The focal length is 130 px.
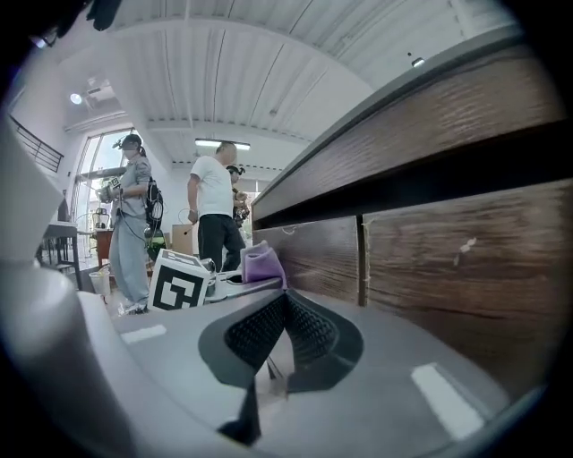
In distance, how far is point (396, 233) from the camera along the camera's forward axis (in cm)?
8.1

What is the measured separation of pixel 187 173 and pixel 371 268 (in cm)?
497.8

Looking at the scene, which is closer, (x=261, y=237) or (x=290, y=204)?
(x=290, y=204)

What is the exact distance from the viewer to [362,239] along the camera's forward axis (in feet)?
0.355

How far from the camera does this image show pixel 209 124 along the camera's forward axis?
212.6 centimetres

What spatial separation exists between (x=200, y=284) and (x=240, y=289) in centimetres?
6.2

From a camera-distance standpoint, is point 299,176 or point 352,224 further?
point 299,176

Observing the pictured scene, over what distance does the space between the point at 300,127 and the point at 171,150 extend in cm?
337.0

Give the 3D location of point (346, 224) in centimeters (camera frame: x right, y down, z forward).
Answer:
(5.7, 0.0, 12.2)

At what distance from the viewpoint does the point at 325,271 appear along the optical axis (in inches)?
5.88

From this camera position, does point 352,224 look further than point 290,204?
No

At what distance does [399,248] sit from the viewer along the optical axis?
0.079 m

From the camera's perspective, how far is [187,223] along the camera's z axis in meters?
3.590

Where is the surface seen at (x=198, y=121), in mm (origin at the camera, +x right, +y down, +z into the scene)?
(-1738, -2042, 2012)

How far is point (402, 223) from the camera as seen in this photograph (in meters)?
0.077

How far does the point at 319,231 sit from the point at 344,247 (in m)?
0.040

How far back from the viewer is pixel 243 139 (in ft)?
9.491

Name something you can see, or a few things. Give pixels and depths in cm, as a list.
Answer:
- cloth (262, 264): 21.2 cm
